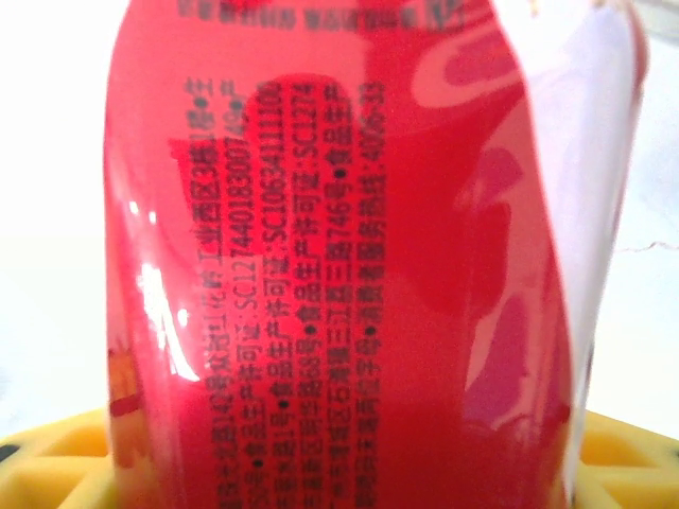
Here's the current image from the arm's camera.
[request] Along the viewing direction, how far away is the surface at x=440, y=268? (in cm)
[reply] 5.4cm
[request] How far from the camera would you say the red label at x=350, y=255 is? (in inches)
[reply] 2.1in
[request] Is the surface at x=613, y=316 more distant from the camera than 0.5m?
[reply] no
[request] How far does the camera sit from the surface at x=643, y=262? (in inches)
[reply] 9.0in
